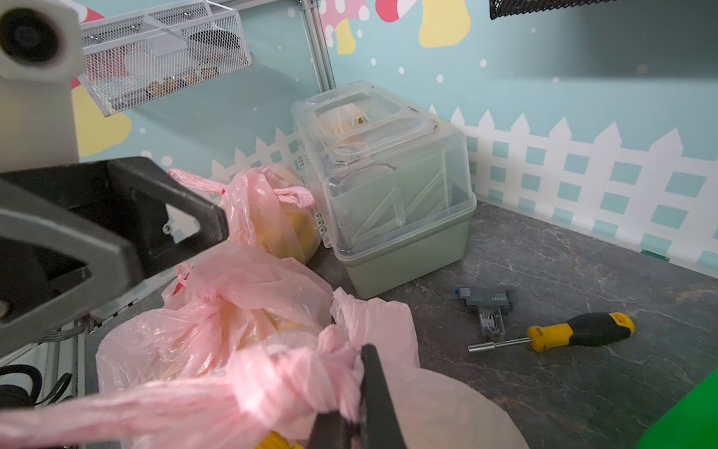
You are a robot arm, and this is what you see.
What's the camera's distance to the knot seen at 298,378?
6.2 cm
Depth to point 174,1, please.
52.3 cm
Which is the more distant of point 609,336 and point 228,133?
point 228,133
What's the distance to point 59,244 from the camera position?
10.1 cm
